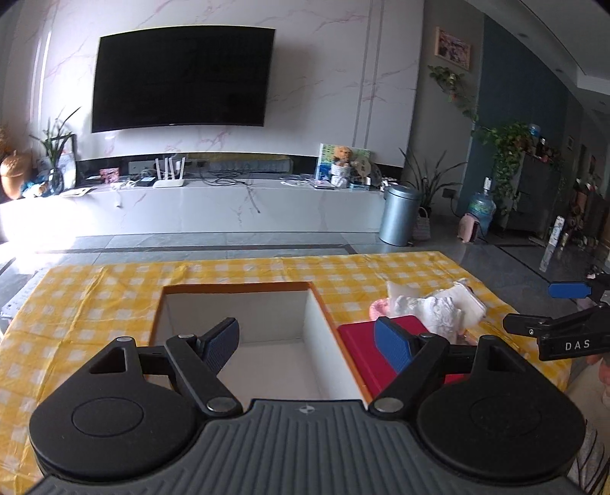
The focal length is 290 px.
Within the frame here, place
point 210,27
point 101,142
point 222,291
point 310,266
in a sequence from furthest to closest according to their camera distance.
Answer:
1. point 101,142
2. point 210,27
3. point 310,266
4. point 222,291

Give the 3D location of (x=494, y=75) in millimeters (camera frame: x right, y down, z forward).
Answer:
(1832, -1740, 1890)

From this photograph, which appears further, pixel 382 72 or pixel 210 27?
pixel 382 72

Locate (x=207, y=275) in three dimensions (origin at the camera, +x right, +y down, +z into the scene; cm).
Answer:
(-21.0, 4.4, 58.4)

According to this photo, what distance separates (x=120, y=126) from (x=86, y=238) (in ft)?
2.484

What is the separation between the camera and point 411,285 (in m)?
0.635

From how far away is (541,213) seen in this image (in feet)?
8.239

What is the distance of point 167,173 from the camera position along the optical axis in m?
1.656

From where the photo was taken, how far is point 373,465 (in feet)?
0.145

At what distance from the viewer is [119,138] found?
1.497 m

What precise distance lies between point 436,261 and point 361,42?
5.722 ft

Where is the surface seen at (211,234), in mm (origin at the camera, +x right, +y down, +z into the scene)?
(-590, -127, 1715)

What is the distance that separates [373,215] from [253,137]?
1.002 meters

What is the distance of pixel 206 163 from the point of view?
5.800 feet

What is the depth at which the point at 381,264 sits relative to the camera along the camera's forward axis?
0.721 meters

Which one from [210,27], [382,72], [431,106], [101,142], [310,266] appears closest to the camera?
[310,266]

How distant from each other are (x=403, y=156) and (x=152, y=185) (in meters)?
1.853

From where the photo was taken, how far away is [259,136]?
1.775 metres

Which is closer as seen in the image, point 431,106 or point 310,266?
point 310,266

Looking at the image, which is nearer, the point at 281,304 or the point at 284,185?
the point at 281,304

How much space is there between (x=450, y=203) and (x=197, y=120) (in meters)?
2.300

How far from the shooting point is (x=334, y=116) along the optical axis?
72.16 inches

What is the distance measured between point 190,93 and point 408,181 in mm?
1785
